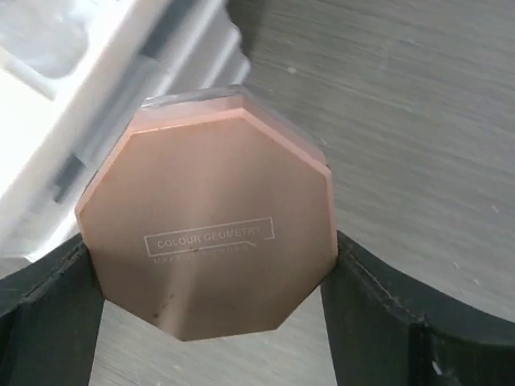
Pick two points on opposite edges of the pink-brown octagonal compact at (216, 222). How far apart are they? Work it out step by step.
True size ~ 6.2 cm
Edge pixels: (113, 150), (312, 290)
Size in pixels = sqrt((312 - 113)**2 + (290 - 150)**2) = 243 px
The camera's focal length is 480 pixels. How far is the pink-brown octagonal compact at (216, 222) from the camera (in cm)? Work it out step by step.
Depth = focal length * true size / size in pixels = 480 * 6.2 / 243 = 12.2 cm
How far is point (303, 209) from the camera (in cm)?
11.5
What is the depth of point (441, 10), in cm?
43.6
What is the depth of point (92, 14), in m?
0.246
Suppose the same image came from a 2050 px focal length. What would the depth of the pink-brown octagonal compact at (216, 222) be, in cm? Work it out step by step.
Depth = focal length * true size / size in pixels = 2050 * 6.2 / 243 = 52.3 cm
